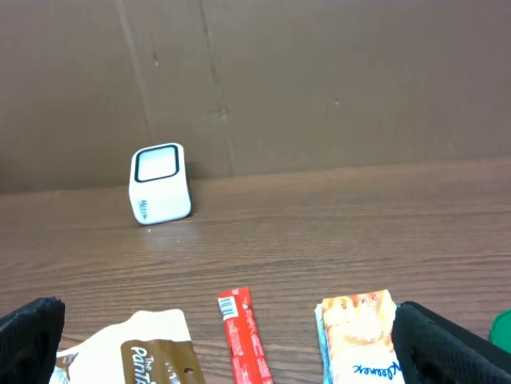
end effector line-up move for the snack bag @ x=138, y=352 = 76 mm left / 170 mm down
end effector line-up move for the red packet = 14 mm right / 170 mm down
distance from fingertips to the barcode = 259 mm
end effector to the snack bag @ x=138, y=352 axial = 131 mm
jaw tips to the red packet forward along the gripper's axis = 130 mm
